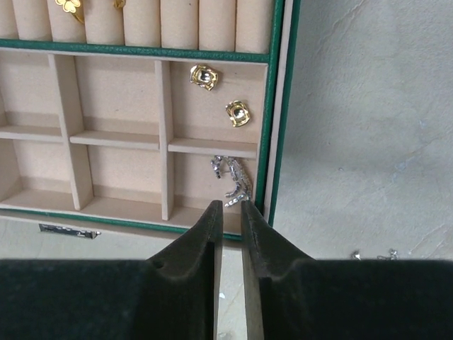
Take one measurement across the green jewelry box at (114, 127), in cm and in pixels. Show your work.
Real size ≈ 9.2 cm
Opposite edges: (114, 45), (114, 230)
Size in pixels = 230 − 45 = 185 px
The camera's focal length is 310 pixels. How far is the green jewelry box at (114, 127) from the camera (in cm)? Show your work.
Distance = focal length × real size ÷ size in pixels = 310 × 9.2 ÷ 185 = 15.4 cm
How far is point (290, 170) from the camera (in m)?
0.201
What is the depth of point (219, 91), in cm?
14.7
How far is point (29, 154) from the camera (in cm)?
17.0
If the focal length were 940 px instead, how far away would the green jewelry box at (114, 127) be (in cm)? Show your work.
Distance = focal length × real size ÷ size in pixels = 940 × 9.2 ÷ 185 = 46.7 cm
